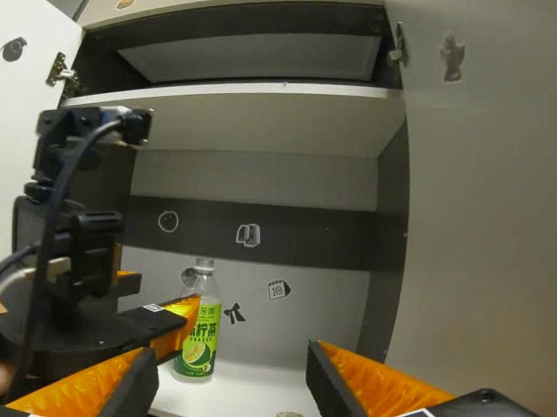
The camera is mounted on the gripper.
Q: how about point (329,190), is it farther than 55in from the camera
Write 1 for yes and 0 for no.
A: 0
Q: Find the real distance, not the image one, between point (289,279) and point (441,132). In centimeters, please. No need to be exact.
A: They're about 41cm apart.
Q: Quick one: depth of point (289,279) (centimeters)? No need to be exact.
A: Looks like 56cm.
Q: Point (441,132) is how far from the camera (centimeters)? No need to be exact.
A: Maybe 22cm.
